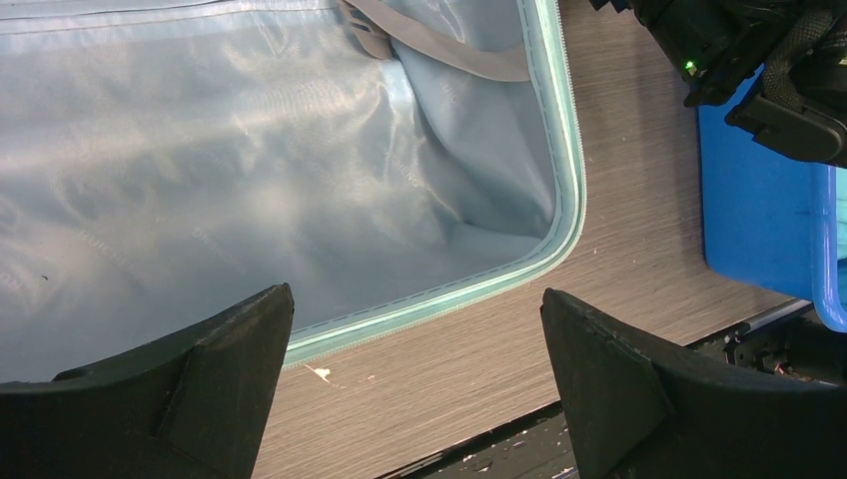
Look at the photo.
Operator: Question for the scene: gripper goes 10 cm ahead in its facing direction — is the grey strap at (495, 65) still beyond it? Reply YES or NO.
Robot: YES
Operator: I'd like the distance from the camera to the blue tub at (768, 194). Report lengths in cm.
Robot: about 37.0 cm
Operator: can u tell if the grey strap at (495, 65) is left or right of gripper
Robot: right
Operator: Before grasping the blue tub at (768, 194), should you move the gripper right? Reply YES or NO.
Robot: YES
